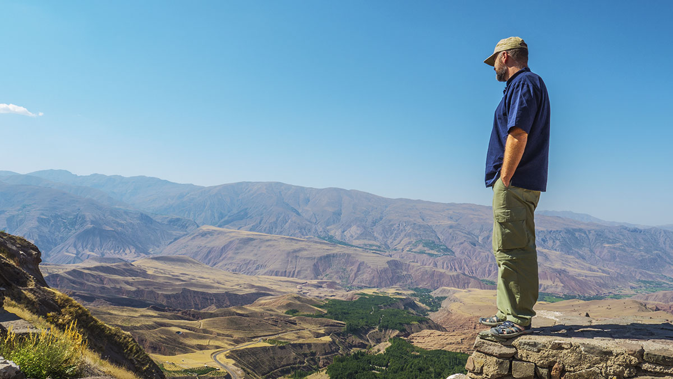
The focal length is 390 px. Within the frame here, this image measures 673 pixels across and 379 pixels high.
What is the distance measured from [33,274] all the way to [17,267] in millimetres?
2533

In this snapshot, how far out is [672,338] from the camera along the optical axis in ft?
13.6

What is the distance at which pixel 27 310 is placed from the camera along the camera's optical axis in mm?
8602

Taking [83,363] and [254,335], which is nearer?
[83,363]

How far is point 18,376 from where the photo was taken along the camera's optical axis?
3568mm

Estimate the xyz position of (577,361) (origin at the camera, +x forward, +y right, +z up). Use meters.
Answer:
(3.77, 2.36, -1.68)

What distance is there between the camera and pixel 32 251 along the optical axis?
48.1 feet

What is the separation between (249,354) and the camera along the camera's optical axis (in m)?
52.2

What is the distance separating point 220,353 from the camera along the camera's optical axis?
51.5m

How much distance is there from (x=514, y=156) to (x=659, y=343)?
2.32 metres

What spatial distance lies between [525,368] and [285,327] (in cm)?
7211

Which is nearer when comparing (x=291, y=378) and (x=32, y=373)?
(x=32, y=373)

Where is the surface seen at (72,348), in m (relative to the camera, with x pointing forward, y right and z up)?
(4.89, -3.35, -2.01)

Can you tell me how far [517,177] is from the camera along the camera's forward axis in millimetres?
4152

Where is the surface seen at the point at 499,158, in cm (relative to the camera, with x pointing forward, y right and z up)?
(438, 185, 35)

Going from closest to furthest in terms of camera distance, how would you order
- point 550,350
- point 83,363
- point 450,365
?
1. point 550,350
2. point 83,363
3. point 450,365

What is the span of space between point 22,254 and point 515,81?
1612 cm

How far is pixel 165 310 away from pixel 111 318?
2336 cm

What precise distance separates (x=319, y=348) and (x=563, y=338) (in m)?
62.0

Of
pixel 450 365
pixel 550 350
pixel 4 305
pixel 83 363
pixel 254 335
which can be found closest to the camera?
pixel 550 350

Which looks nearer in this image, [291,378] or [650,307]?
[291,378]

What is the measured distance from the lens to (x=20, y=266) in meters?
12.3

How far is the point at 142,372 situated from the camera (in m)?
10.0
